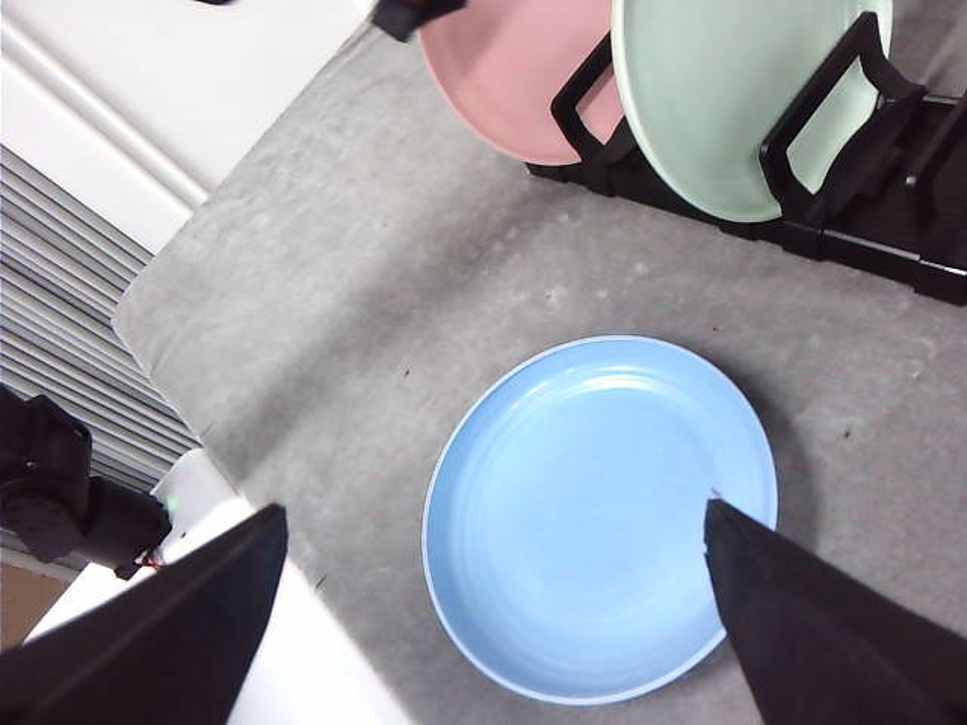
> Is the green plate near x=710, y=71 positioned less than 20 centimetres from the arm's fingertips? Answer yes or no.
no
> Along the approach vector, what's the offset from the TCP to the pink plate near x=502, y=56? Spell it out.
forty-three centimetres
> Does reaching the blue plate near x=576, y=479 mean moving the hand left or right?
right
